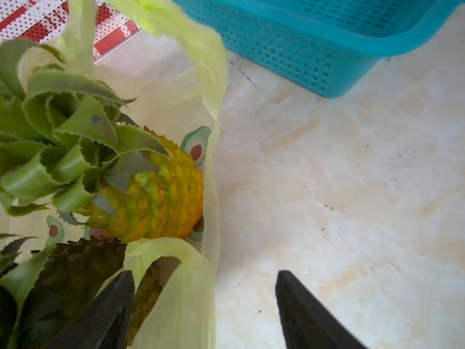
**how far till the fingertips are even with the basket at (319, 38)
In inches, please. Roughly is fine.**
5 inches

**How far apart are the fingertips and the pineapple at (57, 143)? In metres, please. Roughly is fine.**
0.09 metres

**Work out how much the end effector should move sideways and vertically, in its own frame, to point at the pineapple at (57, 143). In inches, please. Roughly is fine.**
left by 3 inches / up by 2 inches

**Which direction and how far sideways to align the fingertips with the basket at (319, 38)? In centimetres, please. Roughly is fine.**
right by 9 centimetres

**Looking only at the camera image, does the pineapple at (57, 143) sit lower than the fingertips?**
no

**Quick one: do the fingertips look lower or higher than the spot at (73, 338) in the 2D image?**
higher

